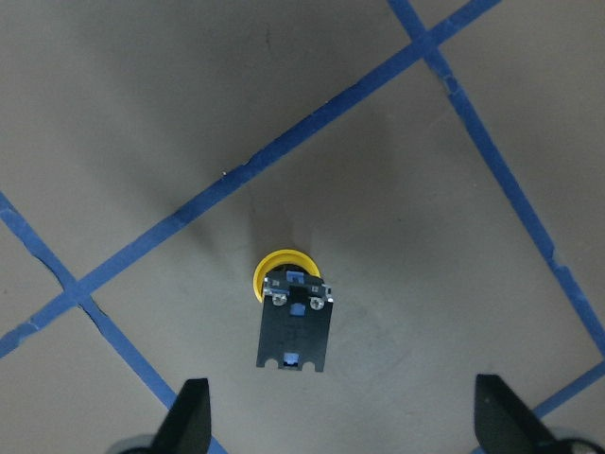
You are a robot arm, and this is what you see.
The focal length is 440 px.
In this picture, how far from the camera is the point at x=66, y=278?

9.7 inches

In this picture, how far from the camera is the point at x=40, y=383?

10.0 inches

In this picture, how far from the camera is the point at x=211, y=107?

9.3 inches

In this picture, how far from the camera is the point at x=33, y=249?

9.5 inches

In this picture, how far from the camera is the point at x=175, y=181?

9.5 inches

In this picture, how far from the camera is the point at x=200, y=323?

10.1 inches

